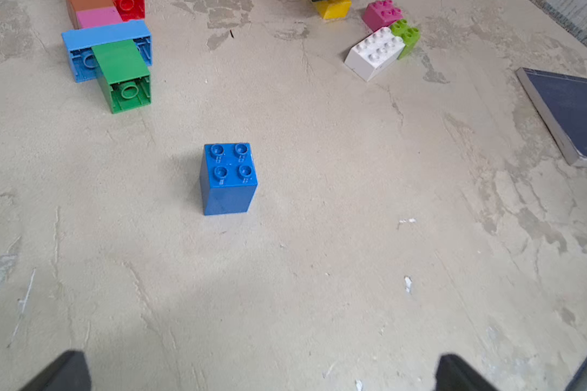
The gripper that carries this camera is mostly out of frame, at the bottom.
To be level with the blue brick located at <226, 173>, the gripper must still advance 6 in.
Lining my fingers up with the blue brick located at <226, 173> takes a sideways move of 1 in left.
